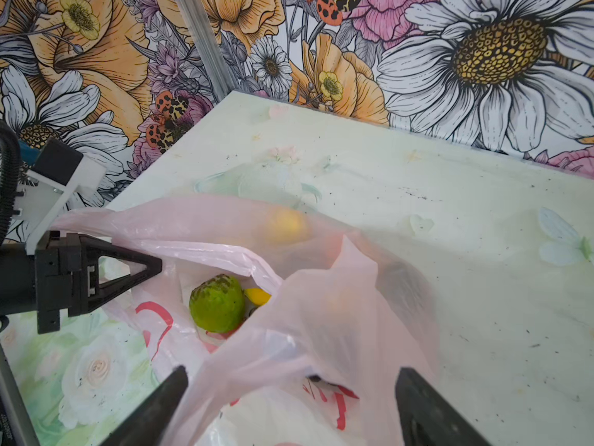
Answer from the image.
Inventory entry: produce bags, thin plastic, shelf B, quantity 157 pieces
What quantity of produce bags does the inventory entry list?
The entry lists 157 pieces.
What's the distance from my viewpoint to the surface at (x=11, y=199)?
About 200mm
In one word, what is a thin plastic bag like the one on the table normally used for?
Carrying
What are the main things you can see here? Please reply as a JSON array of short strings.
["plastic bag", "round green fruit", "yellow object in the bag", "black robot gripper", "table with a floral pattern", "floral backdrop"]
How far back from the lens is the surface at (x=300, y=118)?
About 604mm
In three-dimensional space, how far apart are the surface at (x=556, y=44) and the green citrus at pixel (x=216, y=309)?
About 504mm
Kindly provide the distance between the surface at (x=46, y=434) and the surface at (x=4, y=85).
About 532mm
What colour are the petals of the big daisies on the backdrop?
White
